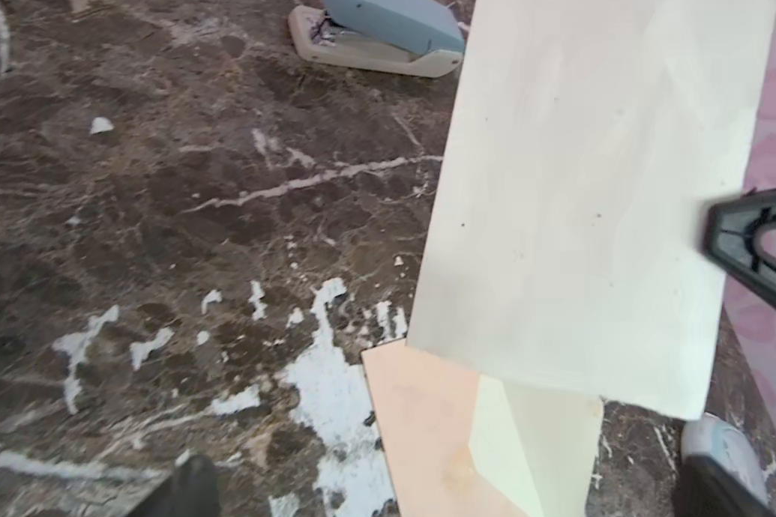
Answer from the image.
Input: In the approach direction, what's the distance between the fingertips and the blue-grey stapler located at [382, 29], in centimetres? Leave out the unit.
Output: 32.5
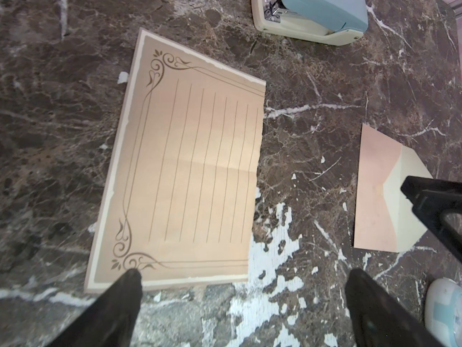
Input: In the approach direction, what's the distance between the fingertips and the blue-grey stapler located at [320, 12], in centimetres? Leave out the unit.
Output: 21.0
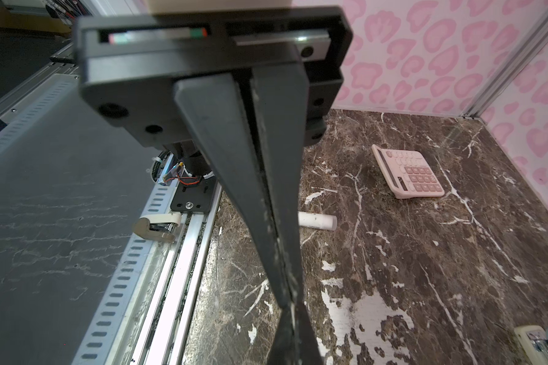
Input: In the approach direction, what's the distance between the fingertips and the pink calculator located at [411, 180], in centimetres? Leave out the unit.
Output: 32.7
